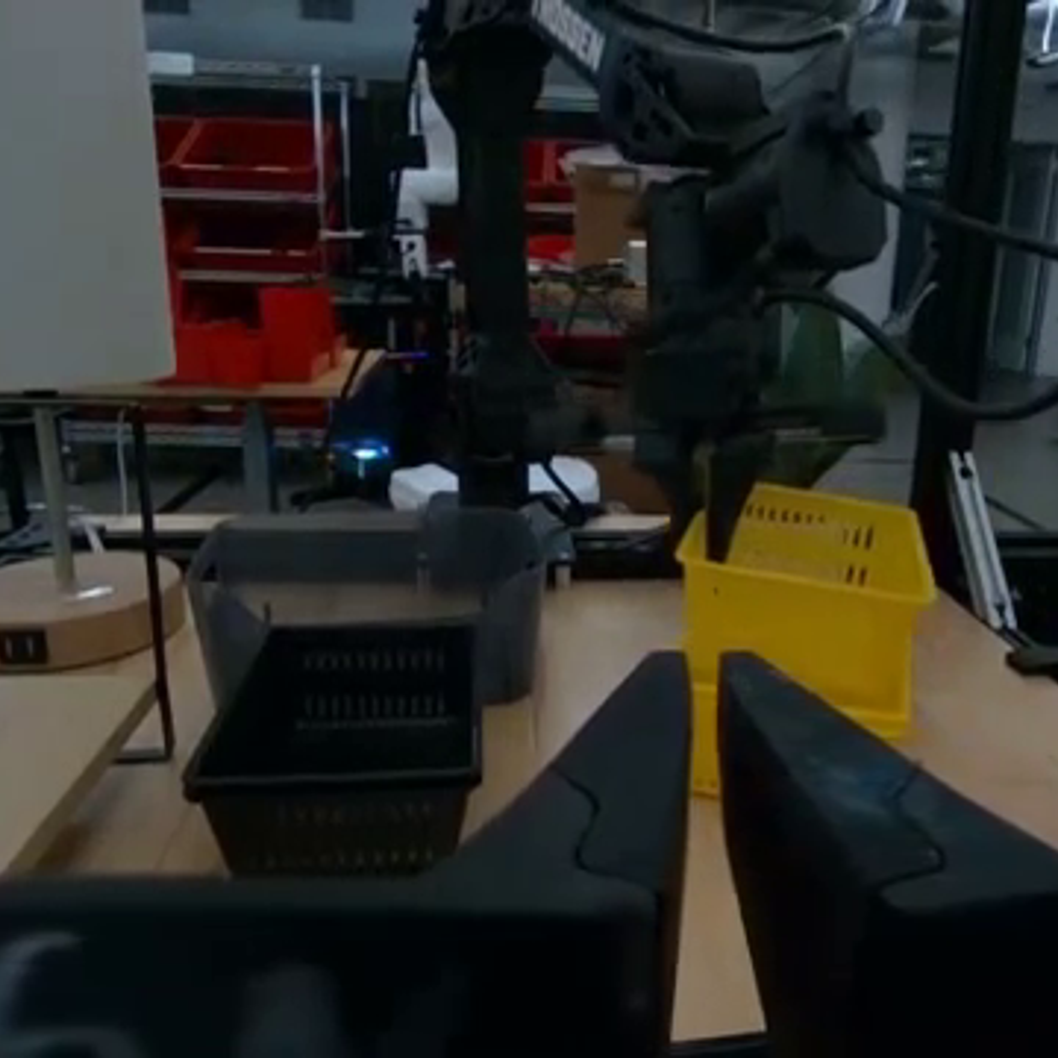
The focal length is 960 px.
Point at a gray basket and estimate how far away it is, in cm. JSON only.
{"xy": [292, 571], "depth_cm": 70.8}
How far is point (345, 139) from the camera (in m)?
3.529
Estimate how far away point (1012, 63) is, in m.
0.676
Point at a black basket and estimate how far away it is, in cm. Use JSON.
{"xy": [360, 739], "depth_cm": 49.8}
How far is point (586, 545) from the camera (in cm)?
78.1
